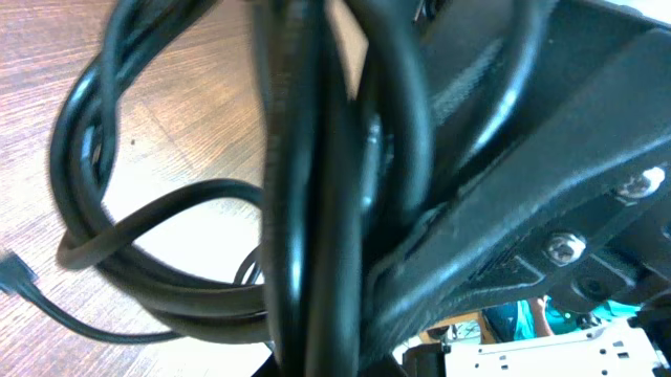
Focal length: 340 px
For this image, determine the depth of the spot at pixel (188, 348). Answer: 32.5 cm
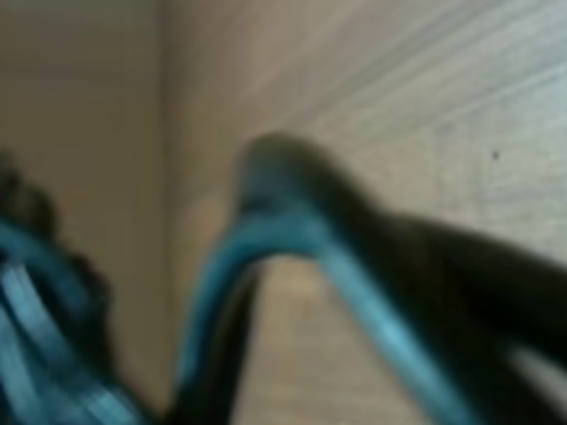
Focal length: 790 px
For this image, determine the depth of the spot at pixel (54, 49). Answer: 98.5 cm
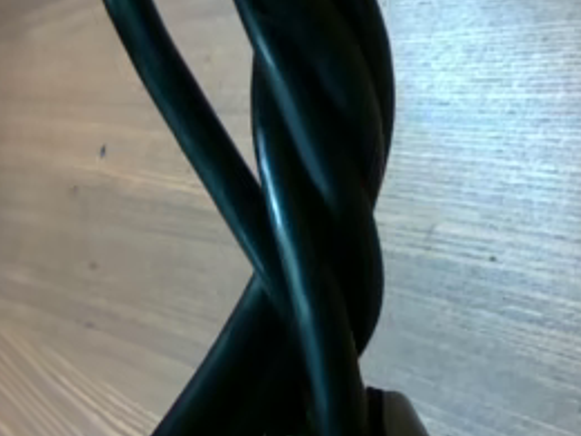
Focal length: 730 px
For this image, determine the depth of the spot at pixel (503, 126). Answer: 25.1 cm
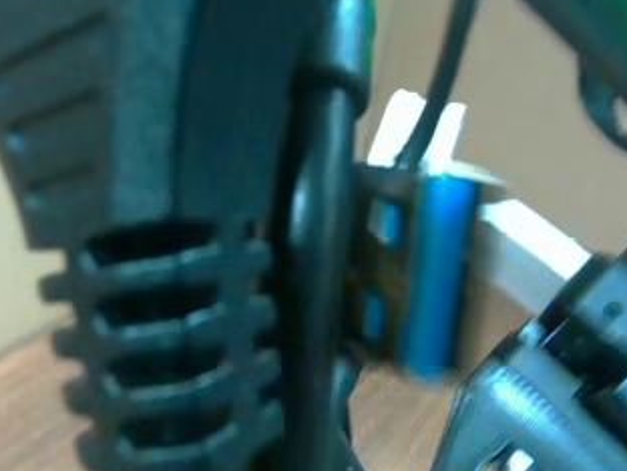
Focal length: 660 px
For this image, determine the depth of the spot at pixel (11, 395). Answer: 49.6 cm
